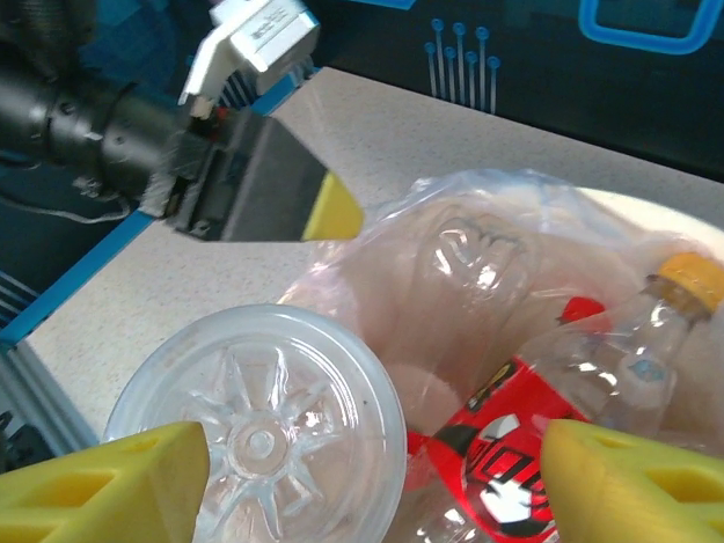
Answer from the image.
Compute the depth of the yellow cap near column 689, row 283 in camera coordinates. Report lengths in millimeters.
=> 208 millimetres
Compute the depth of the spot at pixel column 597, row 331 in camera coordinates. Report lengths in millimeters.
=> 221 millimetres
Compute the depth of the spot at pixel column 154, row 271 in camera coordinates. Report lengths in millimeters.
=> 696 millimetres
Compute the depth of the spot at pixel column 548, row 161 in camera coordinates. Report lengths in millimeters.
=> 625 millimetres
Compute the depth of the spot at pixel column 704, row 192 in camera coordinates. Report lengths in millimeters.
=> 540 millimetres
